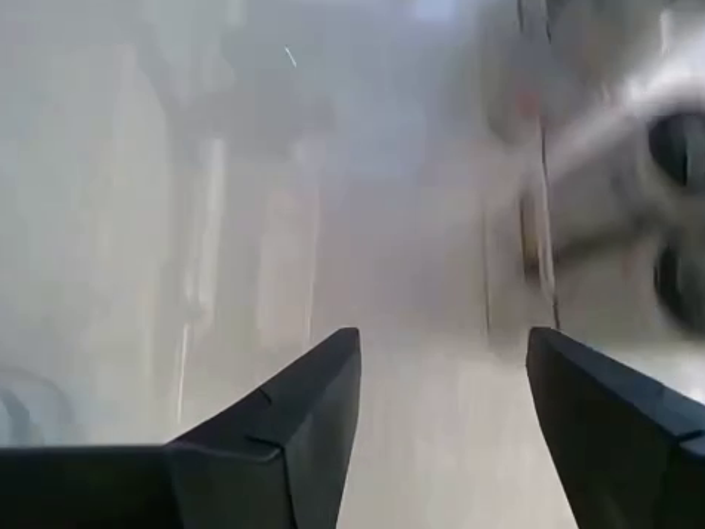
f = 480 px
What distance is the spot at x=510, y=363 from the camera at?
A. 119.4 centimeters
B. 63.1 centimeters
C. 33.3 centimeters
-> C. 33.3 centimeters
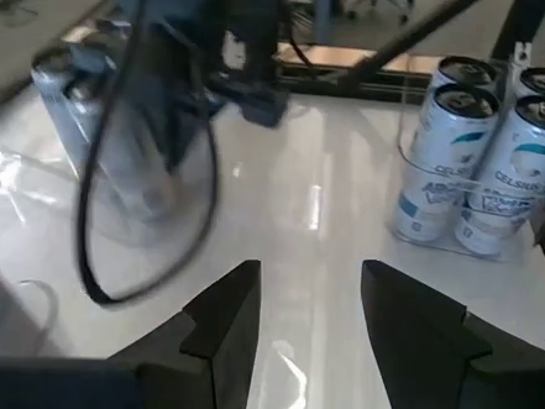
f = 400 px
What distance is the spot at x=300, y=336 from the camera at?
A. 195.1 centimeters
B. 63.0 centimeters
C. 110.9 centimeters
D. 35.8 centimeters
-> D. 35.8 centimeters
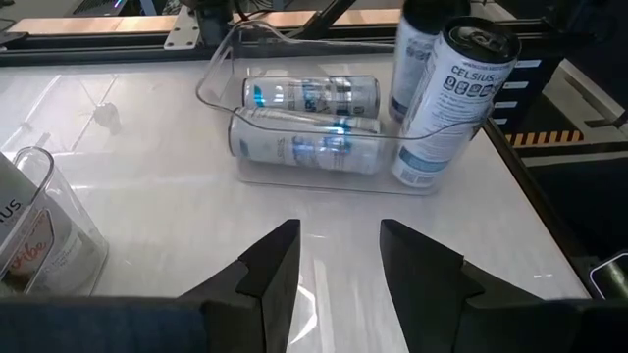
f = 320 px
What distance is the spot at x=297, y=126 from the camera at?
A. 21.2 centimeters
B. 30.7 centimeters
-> B. 30.7 centimeters
